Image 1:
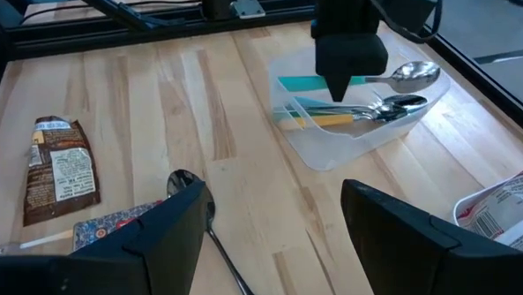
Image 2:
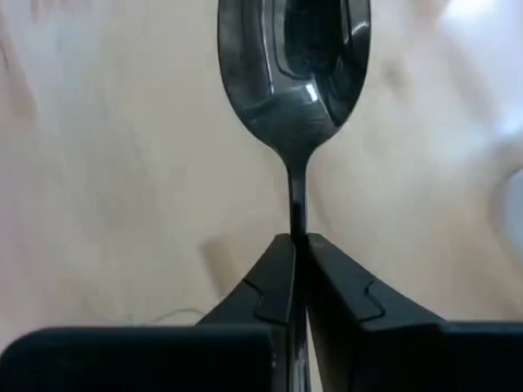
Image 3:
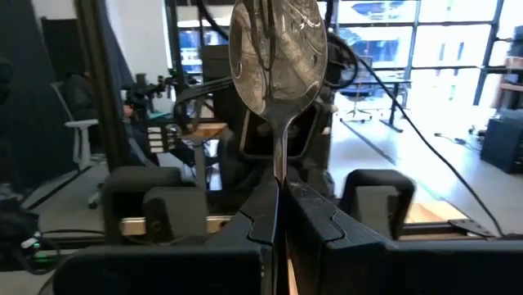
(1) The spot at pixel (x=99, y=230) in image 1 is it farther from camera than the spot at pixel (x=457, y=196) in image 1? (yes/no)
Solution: no
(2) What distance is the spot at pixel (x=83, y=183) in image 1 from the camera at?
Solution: 32.3 cm
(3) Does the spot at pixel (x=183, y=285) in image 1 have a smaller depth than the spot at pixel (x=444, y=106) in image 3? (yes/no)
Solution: yes
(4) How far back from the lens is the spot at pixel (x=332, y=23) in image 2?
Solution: 9.5 cm
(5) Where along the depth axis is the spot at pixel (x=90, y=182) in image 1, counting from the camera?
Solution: 32.6 cm
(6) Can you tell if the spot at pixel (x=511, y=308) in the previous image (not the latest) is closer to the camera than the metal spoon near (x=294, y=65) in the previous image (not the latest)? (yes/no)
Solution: no
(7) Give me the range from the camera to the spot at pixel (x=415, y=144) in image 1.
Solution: 39.4 cm
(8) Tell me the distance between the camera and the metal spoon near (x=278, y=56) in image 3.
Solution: 10.0 cm
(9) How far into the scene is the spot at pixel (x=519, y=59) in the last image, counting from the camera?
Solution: 296.3 cm
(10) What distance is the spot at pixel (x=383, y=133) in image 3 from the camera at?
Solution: 424.0 cm
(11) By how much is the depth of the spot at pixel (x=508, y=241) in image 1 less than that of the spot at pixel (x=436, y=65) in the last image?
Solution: 386.7 cm
